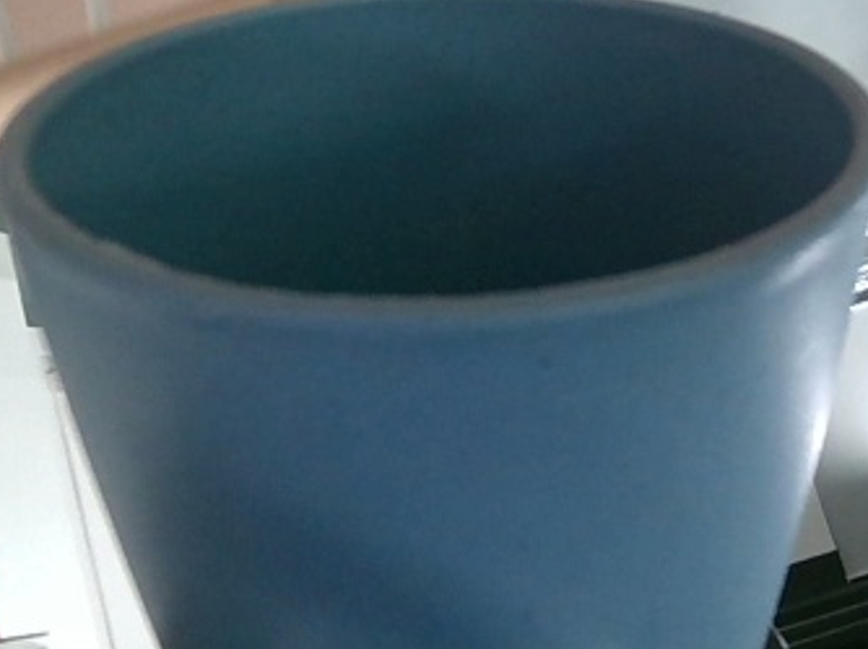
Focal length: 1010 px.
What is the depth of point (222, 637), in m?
0.09
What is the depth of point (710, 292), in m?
0.07
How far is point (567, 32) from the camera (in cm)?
12.0
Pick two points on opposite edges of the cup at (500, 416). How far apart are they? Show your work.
Physical size ≈ 6.4 cm
Edges: (76, 416), (825, 416)
Size in pixels = 825 − 76 = 749 px
